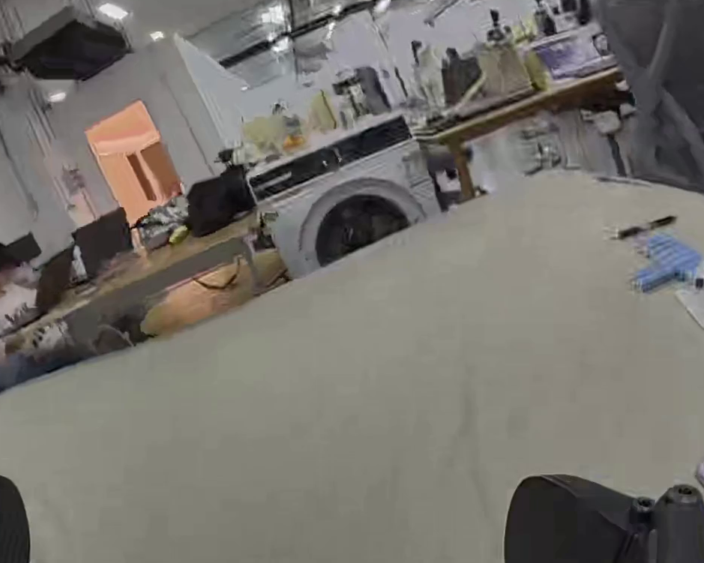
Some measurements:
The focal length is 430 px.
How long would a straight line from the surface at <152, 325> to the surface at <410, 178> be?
4.1 feet
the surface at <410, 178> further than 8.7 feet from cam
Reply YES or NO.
NO
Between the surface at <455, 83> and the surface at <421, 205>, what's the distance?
2.0 feet
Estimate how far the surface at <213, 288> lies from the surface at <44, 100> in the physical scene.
19.1 feet
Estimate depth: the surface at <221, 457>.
1.8 feet
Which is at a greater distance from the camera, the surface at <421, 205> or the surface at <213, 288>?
the surface at <213, 288>
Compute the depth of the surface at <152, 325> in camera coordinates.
5.7 feet
